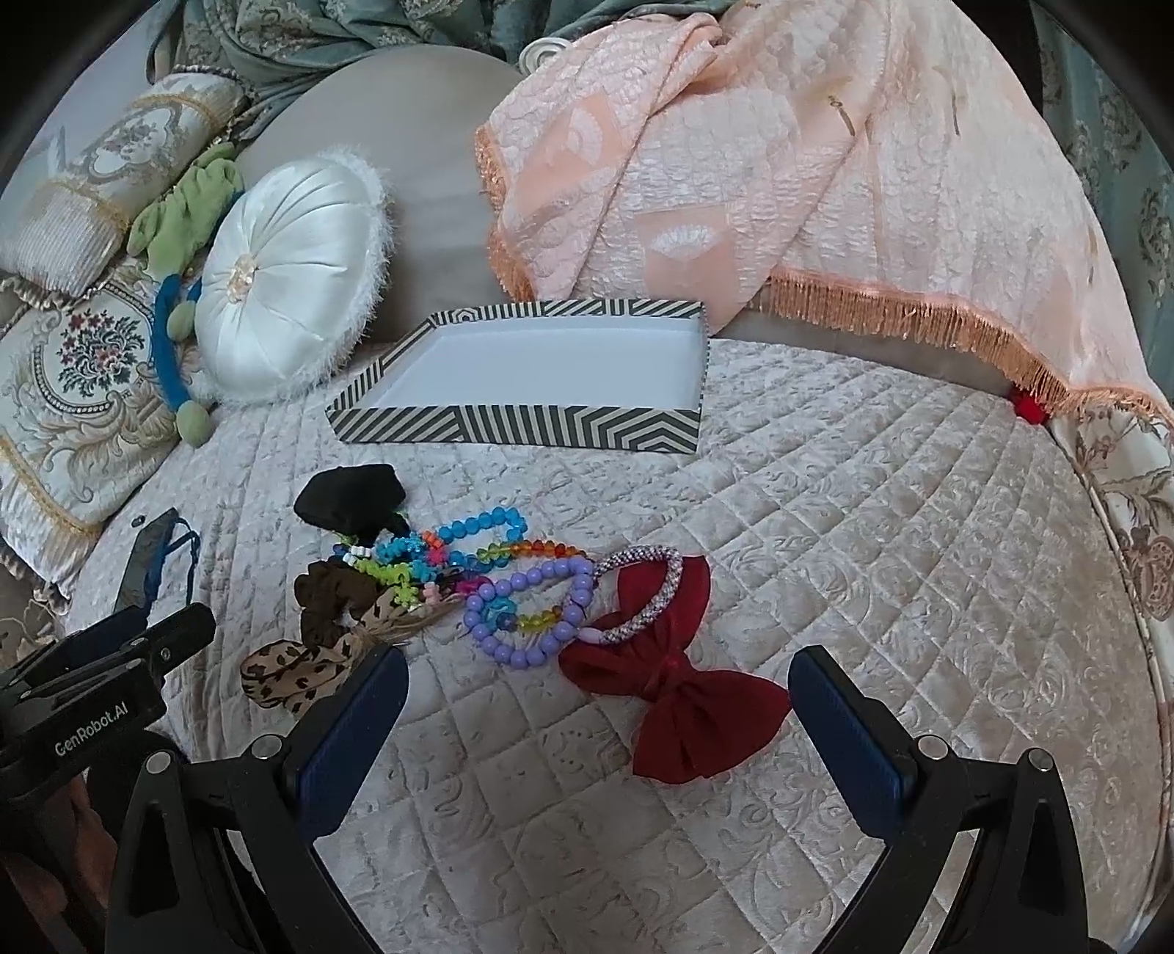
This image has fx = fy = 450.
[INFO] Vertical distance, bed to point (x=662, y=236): 115 millimeters
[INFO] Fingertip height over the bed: 79 millimeters
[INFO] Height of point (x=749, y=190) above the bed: 172 millimeters
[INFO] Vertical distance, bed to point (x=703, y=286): 65 millimeters
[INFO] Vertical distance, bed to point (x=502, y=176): 199 millimeters
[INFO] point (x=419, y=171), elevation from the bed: 234 millimeters
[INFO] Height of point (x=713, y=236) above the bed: 120 millimeters
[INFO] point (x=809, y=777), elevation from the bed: 0 millimeters
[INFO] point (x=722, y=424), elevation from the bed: 0 millimeters
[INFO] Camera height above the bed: 196 millimeters
